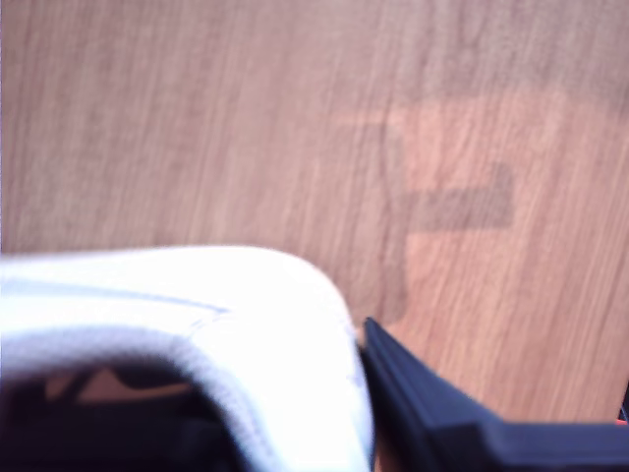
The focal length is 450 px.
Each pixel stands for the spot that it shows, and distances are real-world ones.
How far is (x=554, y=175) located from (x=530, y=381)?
78mm

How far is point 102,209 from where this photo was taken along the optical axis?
157mm

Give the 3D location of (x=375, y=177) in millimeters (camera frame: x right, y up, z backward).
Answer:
(20, 21, -162)

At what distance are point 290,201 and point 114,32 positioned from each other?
0.082 metres

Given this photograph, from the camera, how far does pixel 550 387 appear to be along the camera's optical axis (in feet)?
0.563

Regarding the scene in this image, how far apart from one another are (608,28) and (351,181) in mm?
110

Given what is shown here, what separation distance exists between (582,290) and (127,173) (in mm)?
172

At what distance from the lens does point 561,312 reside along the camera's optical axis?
0.557 ft

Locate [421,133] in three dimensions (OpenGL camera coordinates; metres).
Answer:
(0.036, 0.037, -0.162)

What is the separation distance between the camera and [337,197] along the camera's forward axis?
0.162m

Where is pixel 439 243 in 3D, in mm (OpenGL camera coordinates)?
(44, -3, -165)

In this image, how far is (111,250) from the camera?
6.22 inches

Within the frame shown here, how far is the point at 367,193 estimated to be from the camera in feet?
0.532

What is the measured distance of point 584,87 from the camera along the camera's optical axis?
16.4 centimetres

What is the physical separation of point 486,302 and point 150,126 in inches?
5.38

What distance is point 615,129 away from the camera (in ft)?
0.544

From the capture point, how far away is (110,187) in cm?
15.7

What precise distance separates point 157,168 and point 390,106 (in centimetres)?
8.5
